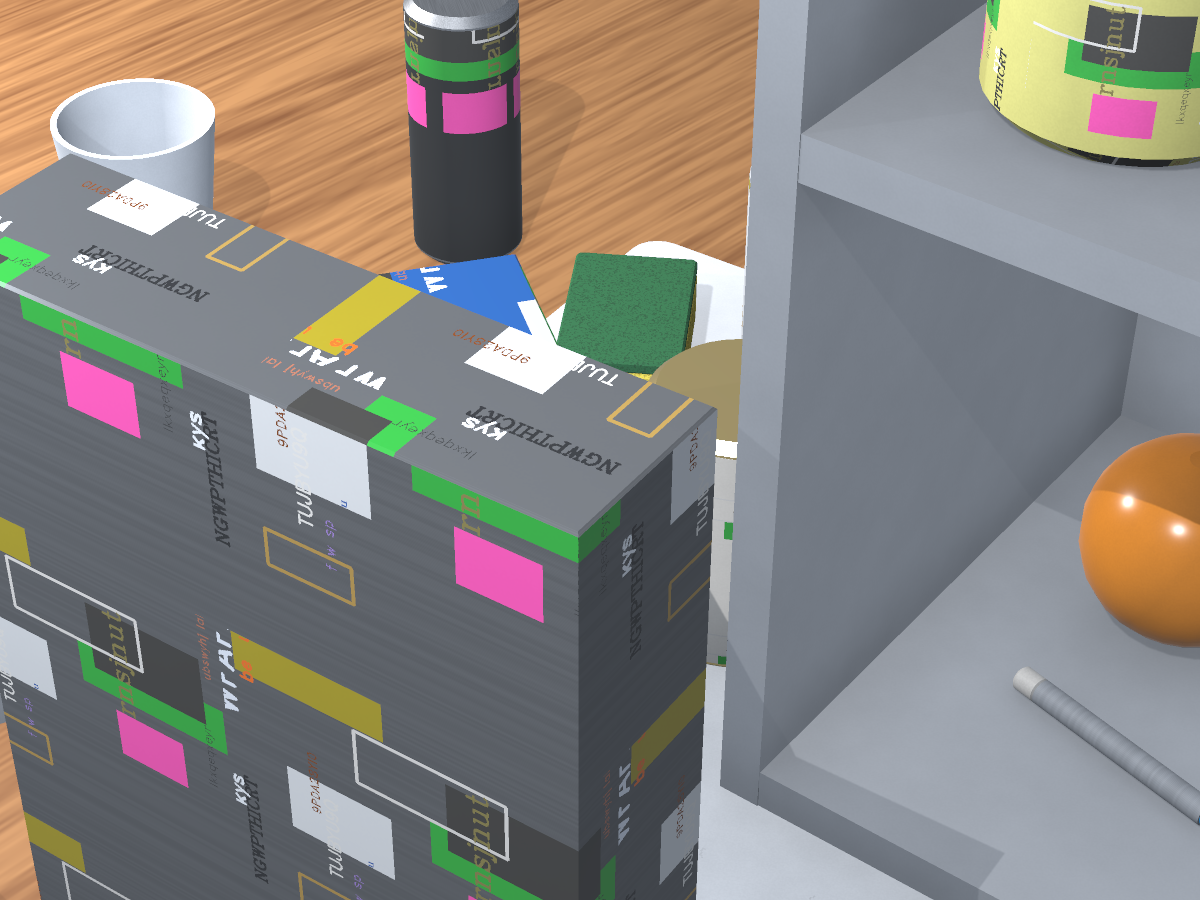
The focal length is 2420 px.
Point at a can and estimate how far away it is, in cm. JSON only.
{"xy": [464, 127], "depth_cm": 112.0}
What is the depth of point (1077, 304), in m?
0.953
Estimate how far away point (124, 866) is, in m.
0.703
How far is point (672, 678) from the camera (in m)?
0.582
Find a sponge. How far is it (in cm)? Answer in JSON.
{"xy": [630, 310], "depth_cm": 108.2}
